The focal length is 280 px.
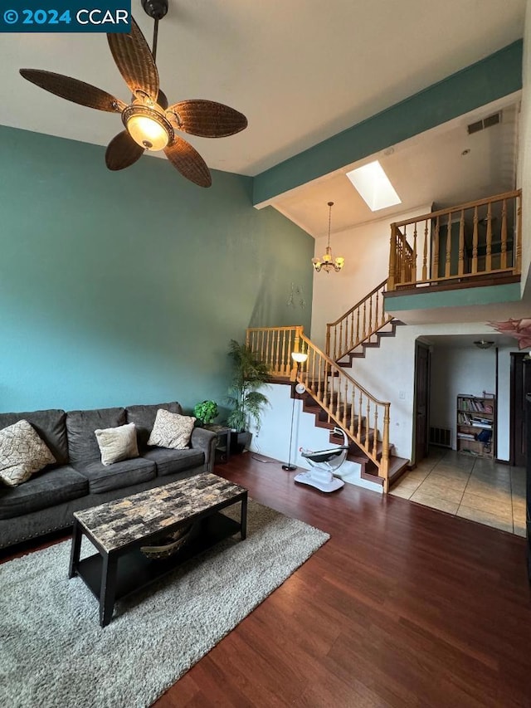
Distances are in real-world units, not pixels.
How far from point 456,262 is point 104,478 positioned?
22.9ft

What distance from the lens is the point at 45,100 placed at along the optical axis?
8.64 ft

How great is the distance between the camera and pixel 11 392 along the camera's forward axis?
290 cm

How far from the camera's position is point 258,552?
2273mm

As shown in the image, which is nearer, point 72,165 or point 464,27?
point 464,27

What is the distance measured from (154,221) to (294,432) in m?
3.75

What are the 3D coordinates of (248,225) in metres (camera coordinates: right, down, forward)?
(-0.33, -2.48, 5.44)

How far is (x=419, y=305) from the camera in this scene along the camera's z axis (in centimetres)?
335

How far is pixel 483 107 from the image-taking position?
2.85 meters

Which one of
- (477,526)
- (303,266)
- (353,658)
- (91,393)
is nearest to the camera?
(353,658)

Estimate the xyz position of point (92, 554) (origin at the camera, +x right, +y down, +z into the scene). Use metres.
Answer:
(-1.37, 1.59, 2.24)

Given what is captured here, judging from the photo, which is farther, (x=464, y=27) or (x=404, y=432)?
(x=404, y=432)

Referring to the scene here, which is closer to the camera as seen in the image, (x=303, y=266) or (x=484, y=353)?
(x=484, y=353)

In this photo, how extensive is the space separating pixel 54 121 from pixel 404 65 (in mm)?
3572

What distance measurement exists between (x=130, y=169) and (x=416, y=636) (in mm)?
5305

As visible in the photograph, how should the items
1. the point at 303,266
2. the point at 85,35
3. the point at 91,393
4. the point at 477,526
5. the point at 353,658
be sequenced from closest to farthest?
the point at 353,658 → the point at 85,35 → the point at 477,526 → the point at 91,393 → the point at 303,266

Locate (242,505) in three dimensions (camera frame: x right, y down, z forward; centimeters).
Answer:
(-19, 128, 238)

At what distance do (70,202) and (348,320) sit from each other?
4942 mm

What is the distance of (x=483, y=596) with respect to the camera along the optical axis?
200 cm

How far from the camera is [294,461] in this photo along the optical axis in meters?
4.43

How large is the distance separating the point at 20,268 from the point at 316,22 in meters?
3.57

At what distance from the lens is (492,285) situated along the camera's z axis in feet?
9.44

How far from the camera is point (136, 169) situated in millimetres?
3791
